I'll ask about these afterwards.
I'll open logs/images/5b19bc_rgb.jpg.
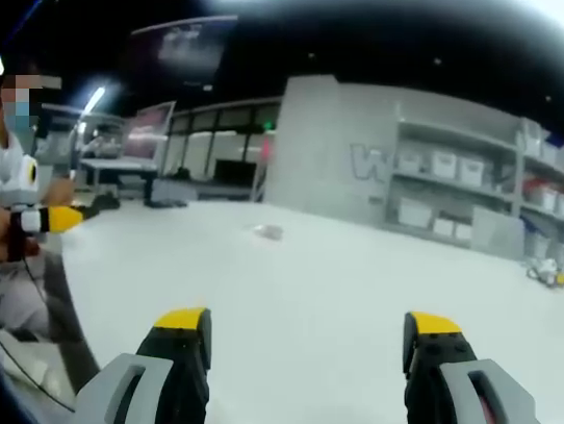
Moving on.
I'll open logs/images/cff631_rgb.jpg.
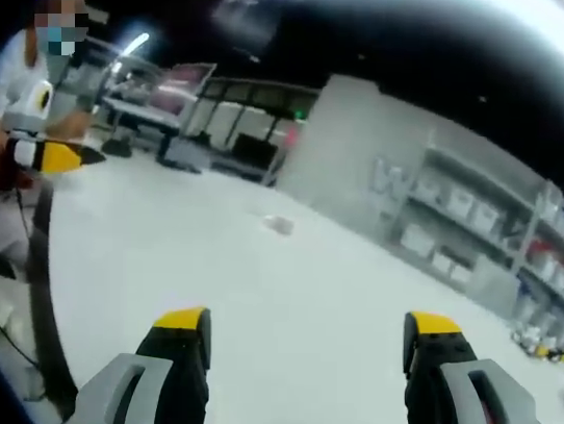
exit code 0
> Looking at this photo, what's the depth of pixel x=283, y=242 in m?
0.47 m
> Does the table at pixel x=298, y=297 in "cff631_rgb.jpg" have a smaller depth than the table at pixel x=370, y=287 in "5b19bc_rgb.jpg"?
yes
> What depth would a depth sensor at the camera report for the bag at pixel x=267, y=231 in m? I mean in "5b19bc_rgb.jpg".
0.58 m
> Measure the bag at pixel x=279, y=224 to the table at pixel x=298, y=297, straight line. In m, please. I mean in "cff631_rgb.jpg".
0.28 m
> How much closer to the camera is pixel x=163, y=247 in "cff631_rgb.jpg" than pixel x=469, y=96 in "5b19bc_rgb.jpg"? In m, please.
1.95 m
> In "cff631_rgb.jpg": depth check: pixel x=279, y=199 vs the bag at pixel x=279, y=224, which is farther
pixel x=279, y=199
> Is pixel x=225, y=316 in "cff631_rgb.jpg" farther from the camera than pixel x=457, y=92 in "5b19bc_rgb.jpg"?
no
